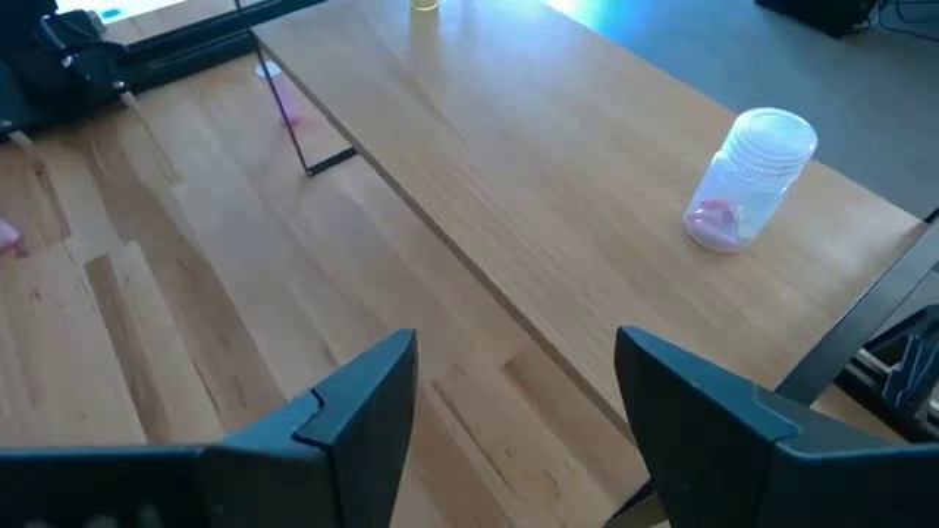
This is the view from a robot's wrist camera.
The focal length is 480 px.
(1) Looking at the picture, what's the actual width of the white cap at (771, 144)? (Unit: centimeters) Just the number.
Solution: 3
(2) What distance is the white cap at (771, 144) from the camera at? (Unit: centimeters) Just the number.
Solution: 19
